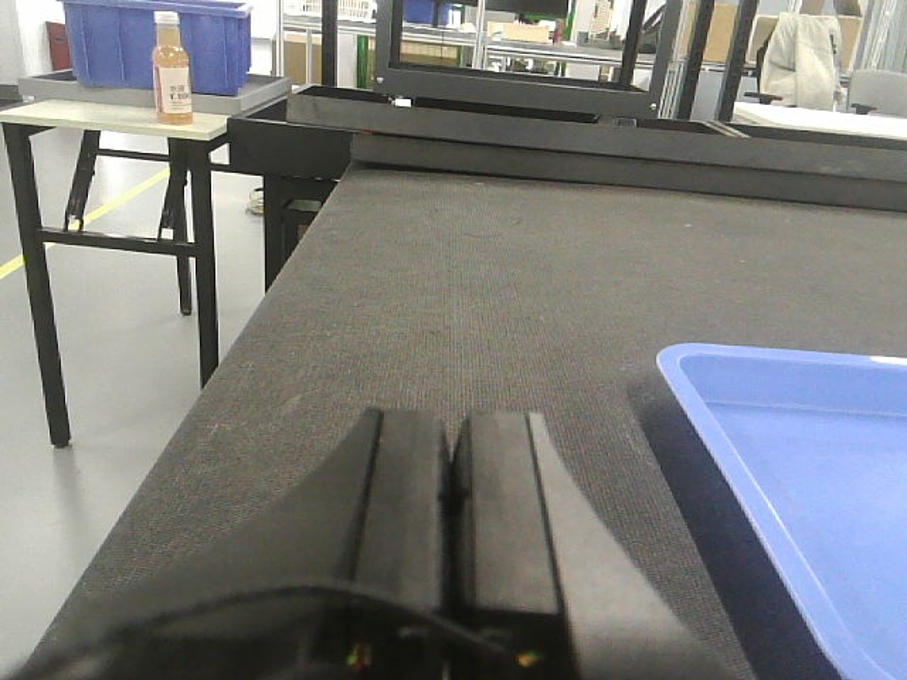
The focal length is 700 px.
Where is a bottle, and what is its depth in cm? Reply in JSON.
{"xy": [172, 64], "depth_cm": 119.1}
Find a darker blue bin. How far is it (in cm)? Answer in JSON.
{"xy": [114, 48], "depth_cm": 130.3}
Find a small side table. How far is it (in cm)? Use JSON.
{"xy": [115, 119], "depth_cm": 120.6}
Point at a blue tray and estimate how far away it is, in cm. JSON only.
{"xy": [808, 483], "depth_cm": 36.1}
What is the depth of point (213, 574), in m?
0.069
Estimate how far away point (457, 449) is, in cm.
10.2
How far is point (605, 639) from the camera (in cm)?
6.5
